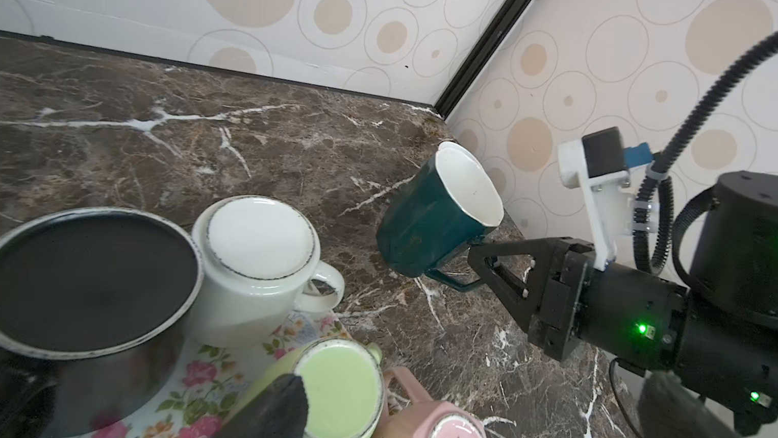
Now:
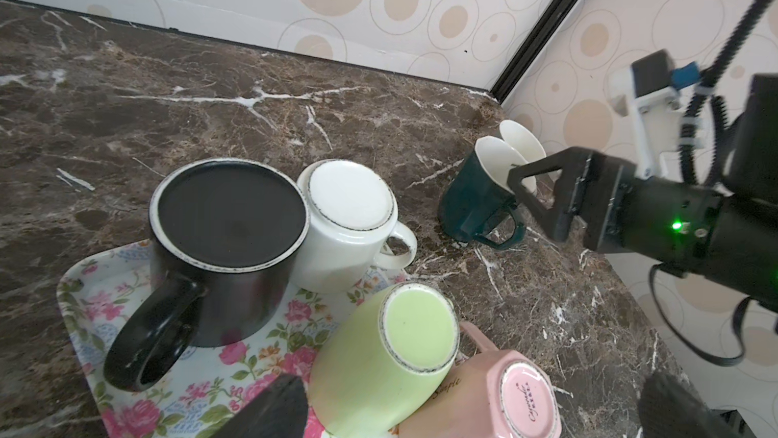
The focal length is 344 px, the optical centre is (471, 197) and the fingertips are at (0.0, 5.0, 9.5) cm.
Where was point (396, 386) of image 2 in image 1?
out of view
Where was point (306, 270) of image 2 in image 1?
[207, 327]
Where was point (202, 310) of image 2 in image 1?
[56, 398]
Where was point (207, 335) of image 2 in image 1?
[67, 423]
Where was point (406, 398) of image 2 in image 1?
out of view
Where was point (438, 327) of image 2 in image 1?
[358, 390]
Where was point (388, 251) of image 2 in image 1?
[313, 291]
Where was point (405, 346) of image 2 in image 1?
[316, 419]
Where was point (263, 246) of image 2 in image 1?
[136, 318]
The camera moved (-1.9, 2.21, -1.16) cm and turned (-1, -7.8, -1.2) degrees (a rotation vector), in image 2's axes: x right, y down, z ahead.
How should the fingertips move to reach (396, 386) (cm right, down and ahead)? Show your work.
Same point in image 1: out of view, so can't triangulate
Depth ~ 20.4 cm
Right of the camera ~ -4.5 cm
Down from the camera ~ 10.5 cm
Offset = (right, down, depth) - fingertips = (-4.5, 10.5, 20.4) - (0.0, 5.0, 9.5) = (-4.5, 5.5, 10.9) cm
Is that point where the fingertips would close? no
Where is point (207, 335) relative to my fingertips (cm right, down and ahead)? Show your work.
Same point in image 1: (67, 423)
Lens distortion: small
With the camera's turn undone = (67, 423) rotated by (1, 7.8, 1.2) degrees = (163, 379)
Parallax in x = 163 - 207 = -44 px
Pixels from centre = 163 - 471 = -308 px
Depth = (focal length * move right - pixels from centre * move ahead) / parallax = (344 * (-1.9) - (-308) * (-1.16)) / (-44) = (-653.6 - 357.28) / (-44) = -1010.88 / (-44) = 23.0 cm
Right of the camera ~ -17.7 cm
Down from the camera ~ 8.7 cm
Offset = (right, down, depth) - fingertips = (-17.7, 8.7, 23.0) - (0.0, 5.0, 9.5) = (-17.7, 3.7, 13.5) cm
Is that point where the fingertips would close? no
